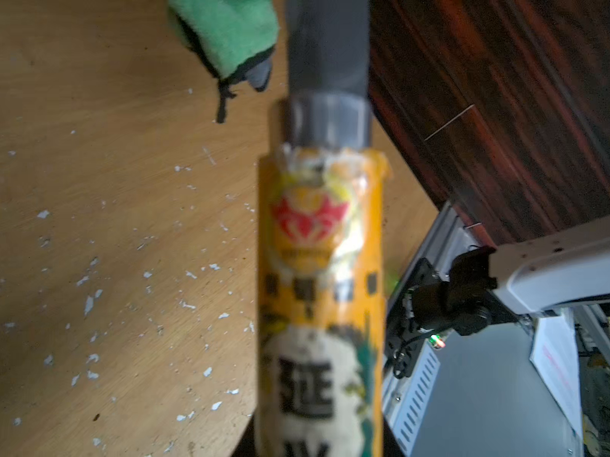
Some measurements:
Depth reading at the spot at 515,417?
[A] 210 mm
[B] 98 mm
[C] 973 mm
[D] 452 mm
[D] 452 mm
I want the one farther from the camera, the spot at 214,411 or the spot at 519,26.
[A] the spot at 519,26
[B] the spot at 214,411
[A] the spot at 519,26
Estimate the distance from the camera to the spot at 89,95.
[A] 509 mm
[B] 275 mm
[B] 275 mm
